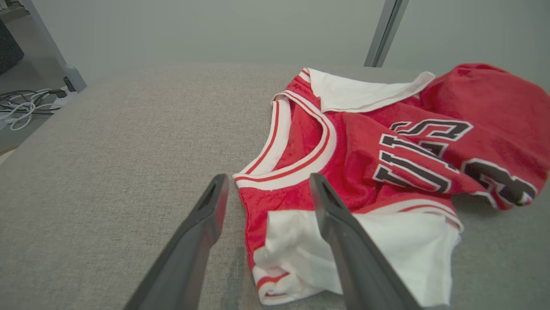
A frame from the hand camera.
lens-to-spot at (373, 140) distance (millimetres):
175
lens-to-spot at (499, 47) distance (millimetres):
621
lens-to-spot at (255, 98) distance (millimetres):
289
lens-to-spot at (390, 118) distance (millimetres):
221
